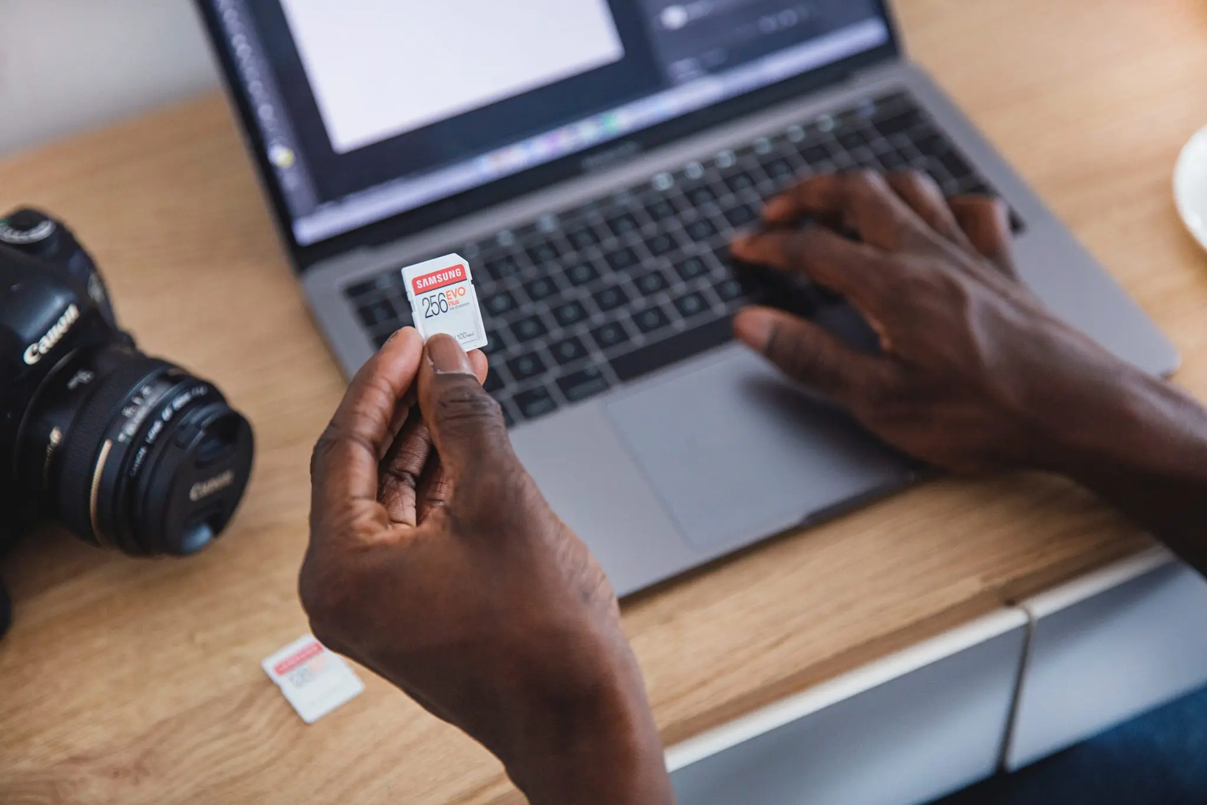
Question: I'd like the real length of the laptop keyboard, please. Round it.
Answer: around 27 cm

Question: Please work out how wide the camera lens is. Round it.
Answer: Just about 7 cm.

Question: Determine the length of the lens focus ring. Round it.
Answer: I'd put the lens focus ring at 7 cm.

